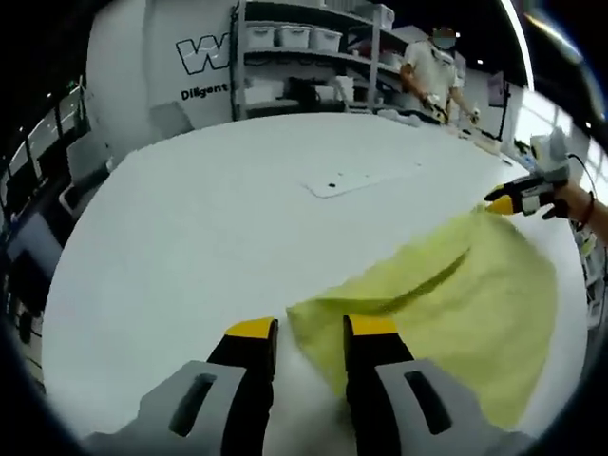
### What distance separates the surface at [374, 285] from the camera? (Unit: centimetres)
14.4 cm

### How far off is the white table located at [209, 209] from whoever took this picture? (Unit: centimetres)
23.2 cm

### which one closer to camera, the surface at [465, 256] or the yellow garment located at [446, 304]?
the yellow garment located at [446, 304]

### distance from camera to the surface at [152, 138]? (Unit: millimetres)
1384 mm

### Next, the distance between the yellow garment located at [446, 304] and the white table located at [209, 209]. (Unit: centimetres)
27.6 cm

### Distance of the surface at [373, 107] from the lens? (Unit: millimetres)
2087 mm

